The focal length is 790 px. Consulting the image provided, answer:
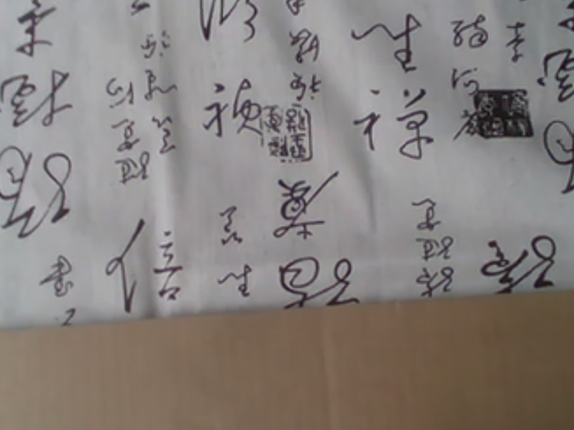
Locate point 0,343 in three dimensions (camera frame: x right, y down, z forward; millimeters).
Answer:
(-152, 68, 424)

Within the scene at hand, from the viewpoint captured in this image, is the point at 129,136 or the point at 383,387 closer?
the point at 383,387

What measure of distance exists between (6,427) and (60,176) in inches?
5.37

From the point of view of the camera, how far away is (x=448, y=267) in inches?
16.64

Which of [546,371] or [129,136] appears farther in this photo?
[129,136]

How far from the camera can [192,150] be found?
0.44 m

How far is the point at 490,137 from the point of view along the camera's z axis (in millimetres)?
429

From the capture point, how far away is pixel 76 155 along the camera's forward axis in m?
0.44

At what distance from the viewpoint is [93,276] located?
1.417 ft

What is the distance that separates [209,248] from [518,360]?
0.573 ft

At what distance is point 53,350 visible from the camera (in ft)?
1.39

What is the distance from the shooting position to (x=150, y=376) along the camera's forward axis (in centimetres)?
41.9

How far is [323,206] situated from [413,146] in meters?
0.06

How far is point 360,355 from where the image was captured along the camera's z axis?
0.42 meters

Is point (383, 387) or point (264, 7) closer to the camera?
point (383, 387)

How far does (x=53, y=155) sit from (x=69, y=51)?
5.9cm

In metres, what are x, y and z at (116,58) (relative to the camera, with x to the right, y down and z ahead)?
(-0.095, -0.087, 0.448)

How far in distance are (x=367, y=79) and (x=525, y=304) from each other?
149 millimetres

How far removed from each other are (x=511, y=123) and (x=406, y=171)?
0.06 m

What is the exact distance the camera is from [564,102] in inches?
17.16

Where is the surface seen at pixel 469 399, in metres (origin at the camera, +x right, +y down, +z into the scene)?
(0.095, 0.096, 0.411)
